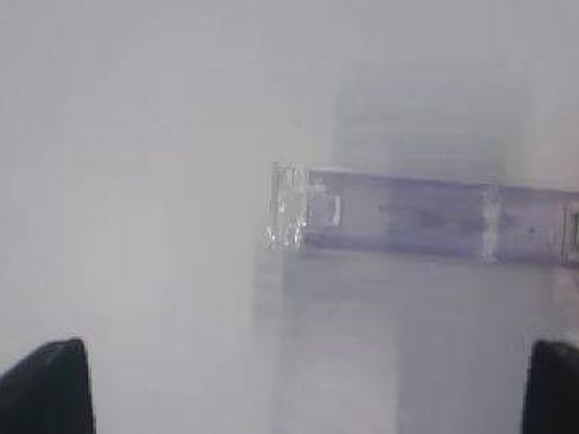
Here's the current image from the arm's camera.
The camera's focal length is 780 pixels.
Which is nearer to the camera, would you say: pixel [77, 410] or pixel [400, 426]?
Pixel [77, 410]
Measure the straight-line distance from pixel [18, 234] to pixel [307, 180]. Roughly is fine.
Around 13 centimetres
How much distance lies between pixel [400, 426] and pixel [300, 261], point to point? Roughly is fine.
Around 9 centimetres
